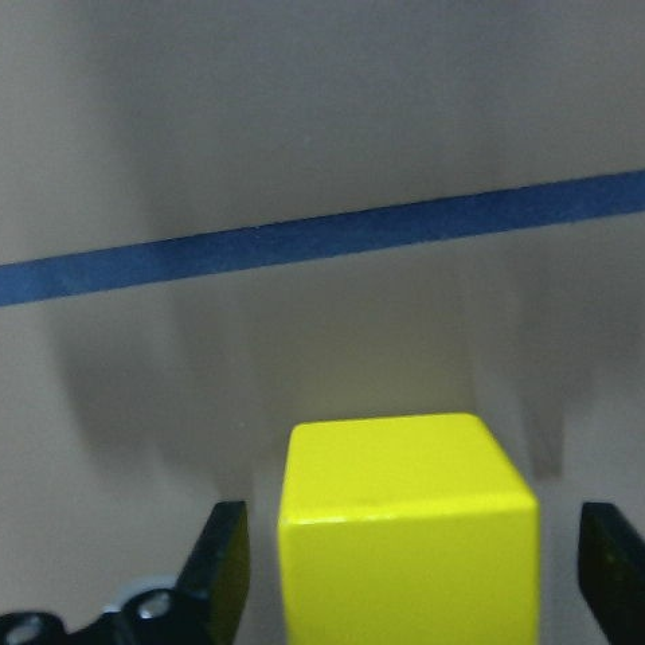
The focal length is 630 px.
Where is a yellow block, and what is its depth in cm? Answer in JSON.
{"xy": [409, 524], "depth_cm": 11.9}
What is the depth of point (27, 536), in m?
0.179
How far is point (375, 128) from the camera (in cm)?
15.7
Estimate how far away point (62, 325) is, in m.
0.165
